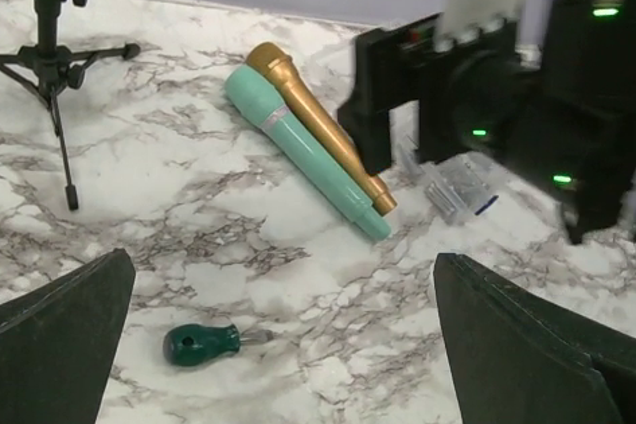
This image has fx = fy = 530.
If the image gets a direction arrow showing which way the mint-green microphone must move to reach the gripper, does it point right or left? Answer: right
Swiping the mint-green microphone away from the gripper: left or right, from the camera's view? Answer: left
